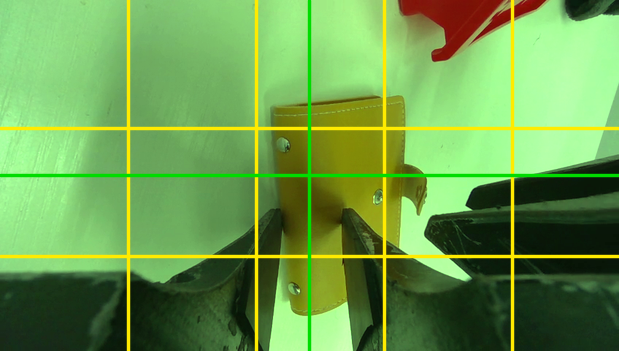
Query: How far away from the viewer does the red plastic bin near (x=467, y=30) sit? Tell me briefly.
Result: Close to 14.6 centimetres.
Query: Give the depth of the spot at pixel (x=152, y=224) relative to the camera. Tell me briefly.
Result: Maybe 11.8 centimetres.
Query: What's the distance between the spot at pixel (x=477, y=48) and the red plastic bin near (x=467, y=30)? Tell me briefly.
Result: Best guess: 10.6 centimetres.
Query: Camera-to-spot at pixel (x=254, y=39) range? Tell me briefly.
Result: 12.8 centimetres, roughly.
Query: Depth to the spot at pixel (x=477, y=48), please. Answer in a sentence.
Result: I'd estimate 23.5 centimetres.
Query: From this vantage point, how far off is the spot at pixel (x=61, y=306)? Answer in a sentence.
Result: I'd say 3.1 centimetres.
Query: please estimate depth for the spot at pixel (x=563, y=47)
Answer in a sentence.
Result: The spot at pixel (x=563, y=47) sits about 34.4 centimetres away.
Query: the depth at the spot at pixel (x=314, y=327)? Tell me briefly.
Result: Maybe 18.5 centimetres.
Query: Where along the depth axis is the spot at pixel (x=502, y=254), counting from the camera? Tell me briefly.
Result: Roughly 11.9 centimetres from the viewpoint.
